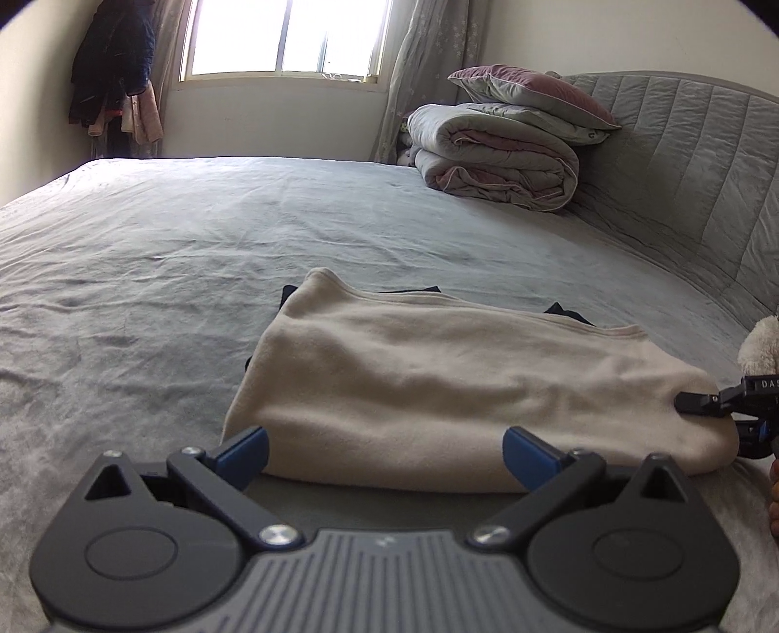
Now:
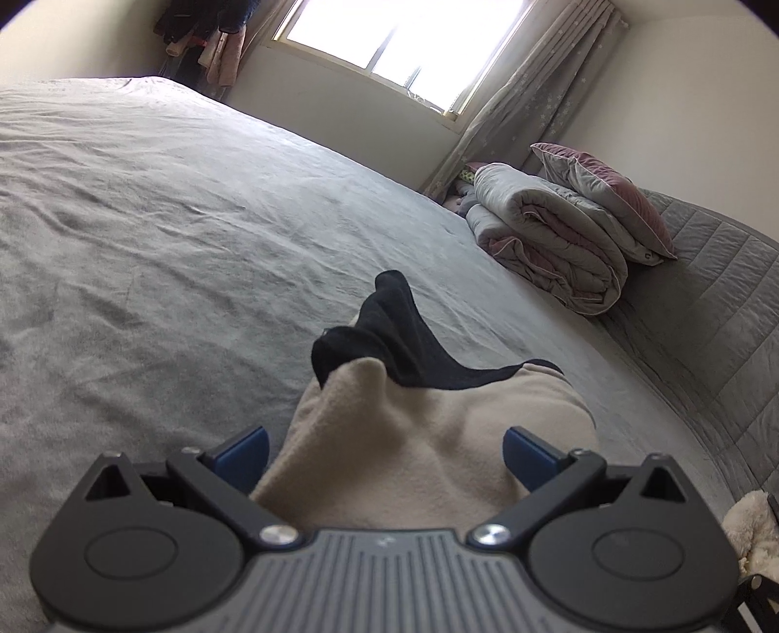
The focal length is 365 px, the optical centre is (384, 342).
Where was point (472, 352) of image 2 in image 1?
[408, 275]
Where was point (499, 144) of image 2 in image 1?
[426, 87]
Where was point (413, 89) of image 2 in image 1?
[326, 69]
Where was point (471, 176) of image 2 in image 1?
[407, 127]
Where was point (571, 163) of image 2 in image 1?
[487, 79]
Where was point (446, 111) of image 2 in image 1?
[365, 77]
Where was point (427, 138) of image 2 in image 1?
[358, 108]
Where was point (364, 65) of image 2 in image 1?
[272, 67]
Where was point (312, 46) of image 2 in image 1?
[217, 71]
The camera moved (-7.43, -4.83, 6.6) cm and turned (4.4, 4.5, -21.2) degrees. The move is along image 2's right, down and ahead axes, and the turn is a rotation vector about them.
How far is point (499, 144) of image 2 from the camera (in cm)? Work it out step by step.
Same point in image 1: (426, 87)
Lens distortion: too large to triangulate
Estimated depth ≈ 206.5 cm
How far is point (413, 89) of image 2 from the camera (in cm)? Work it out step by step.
Same point in image 1: (326, 69)
Lens distortion: too large to triangulate
Estimated depth ≈ 207.9 cm
